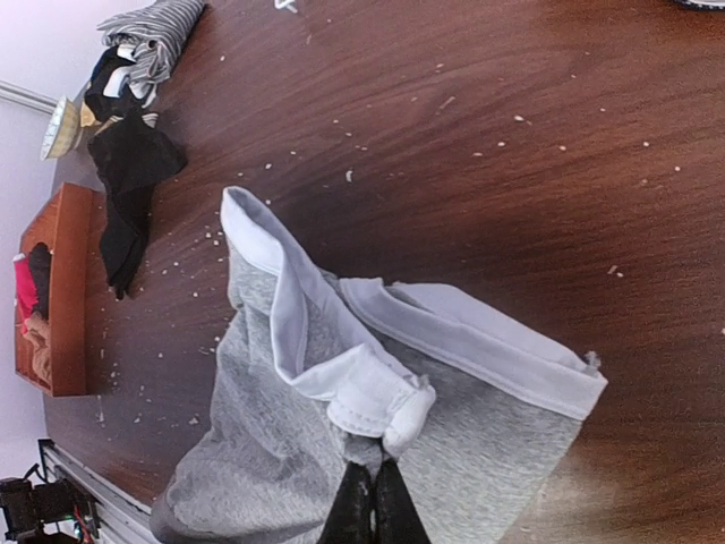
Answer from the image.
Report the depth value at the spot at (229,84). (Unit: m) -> ~0.284 metres
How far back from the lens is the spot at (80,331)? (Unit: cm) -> ~38.5 centimetres
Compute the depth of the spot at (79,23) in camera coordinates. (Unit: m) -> ~0.451 metres
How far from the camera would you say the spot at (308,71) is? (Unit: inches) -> ~9.3 inches
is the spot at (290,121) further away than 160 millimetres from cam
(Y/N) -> Y
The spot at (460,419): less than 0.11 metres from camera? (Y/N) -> N
